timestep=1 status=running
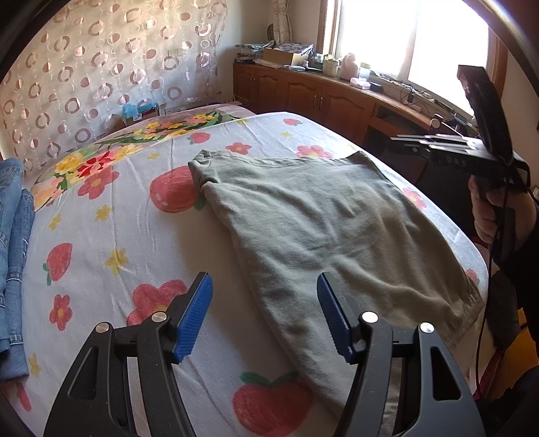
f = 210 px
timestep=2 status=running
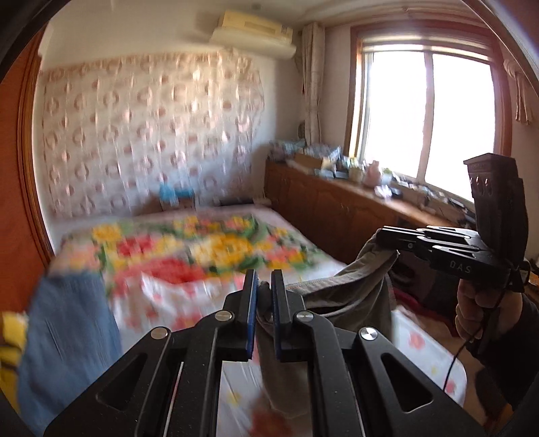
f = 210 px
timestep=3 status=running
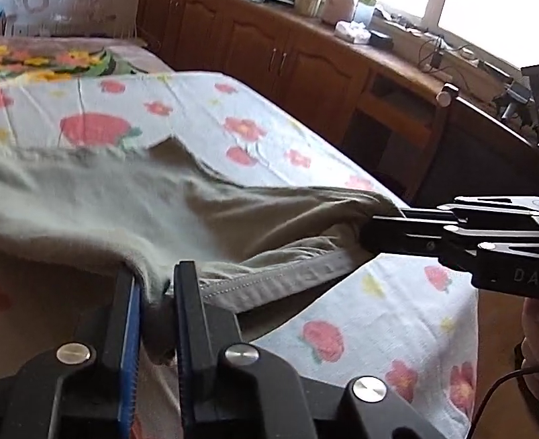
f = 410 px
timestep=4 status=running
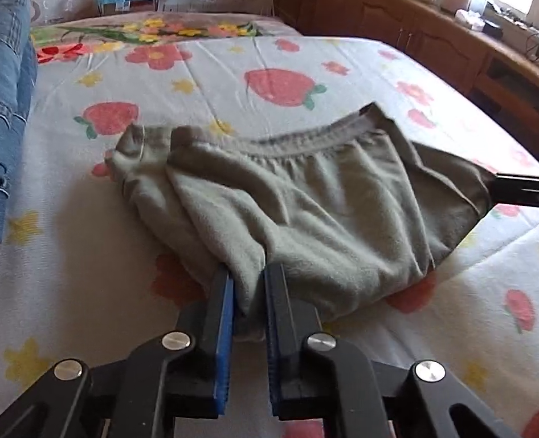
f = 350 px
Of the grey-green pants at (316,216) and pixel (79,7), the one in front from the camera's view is the grey-green pants at (316,216).
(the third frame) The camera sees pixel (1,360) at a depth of 172 millimeters.
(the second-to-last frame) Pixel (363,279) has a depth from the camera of 339 millimeters.
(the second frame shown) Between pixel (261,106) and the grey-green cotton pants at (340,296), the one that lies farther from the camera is pixel (261,106).
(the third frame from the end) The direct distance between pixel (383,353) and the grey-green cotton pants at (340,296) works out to 99 millimeters.
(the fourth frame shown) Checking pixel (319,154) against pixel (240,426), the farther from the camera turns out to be pixel (319,154).
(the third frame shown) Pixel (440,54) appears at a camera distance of 1489 millimeters.
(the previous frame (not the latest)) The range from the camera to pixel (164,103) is 460 millimeters.
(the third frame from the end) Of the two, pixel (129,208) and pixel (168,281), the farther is pixel (129,208).
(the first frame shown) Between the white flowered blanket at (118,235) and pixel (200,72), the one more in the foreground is the white flowered blanket at (118,235).
